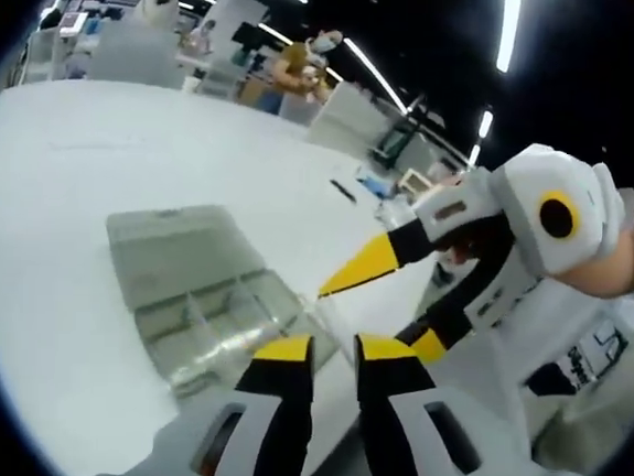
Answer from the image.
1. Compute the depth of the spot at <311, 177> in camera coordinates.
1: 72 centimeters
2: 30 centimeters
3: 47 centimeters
1
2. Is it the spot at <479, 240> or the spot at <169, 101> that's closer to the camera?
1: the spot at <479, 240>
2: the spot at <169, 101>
1
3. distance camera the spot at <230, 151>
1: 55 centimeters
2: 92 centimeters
1
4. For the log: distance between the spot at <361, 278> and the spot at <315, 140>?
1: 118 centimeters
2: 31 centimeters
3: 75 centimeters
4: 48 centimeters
1
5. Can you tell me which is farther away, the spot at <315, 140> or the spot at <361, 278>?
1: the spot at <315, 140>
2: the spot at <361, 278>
1
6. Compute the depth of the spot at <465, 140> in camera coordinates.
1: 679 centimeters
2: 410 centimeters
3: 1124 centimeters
2
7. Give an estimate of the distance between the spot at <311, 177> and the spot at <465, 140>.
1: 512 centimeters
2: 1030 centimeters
1
